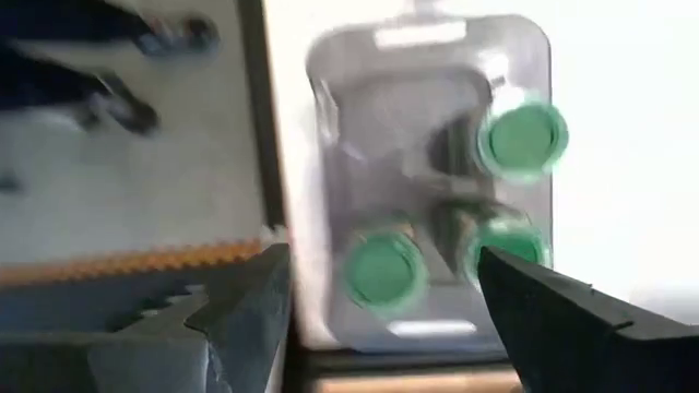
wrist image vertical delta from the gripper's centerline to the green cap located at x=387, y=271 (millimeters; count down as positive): +45
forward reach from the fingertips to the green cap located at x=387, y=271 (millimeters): 65
